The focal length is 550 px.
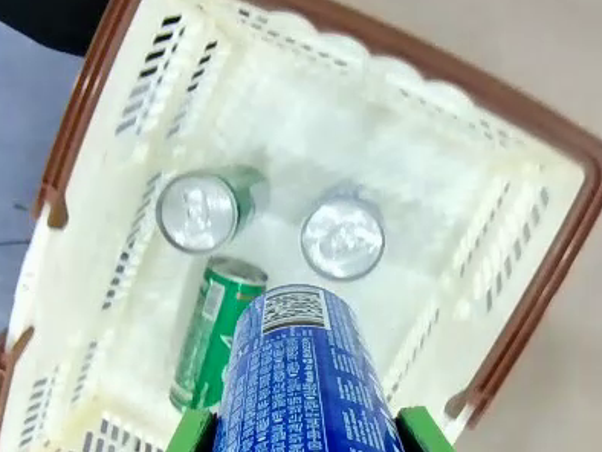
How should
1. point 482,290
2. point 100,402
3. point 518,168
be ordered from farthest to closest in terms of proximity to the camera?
point 100,402
point 518,168
point 482,290

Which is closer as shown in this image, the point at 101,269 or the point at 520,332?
the point at 520,332

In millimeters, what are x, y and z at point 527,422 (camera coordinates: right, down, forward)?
(209, 177, 456)

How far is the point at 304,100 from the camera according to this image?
0.438 metres

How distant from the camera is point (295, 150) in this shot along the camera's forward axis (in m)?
0.445

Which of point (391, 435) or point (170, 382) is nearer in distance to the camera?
point (391, 435)

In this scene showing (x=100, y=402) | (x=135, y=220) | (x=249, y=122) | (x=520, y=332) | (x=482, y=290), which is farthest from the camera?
(x=100, y=402)

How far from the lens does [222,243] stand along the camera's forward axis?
33.1 centimetres

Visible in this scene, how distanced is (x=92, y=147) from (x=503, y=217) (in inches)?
10.14

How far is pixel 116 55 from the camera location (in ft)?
0.844

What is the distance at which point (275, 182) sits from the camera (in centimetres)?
45.1

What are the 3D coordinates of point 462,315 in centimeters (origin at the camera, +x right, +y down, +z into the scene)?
(10.2, 5.6, 33.8)

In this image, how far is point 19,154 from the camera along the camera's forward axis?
4.542 feet

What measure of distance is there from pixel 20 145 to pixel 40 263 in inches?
51.03

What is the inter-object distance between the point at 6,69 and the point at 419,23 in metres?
1.332

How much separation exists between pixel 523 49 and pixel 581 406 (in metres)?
0.323

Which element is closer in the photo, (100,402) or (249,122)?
(249,122)

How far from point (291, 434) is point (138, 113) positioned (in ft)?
0.849

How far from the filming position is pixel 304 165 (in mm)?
447

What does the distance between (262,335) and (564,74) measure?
1.233ft

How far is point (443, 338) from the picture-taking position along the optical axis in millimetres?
351

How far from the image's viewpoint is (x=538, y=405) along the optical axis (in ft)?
1.488

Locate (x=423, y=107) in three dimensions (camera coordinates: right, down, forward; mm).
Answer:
(88, -86, 387)
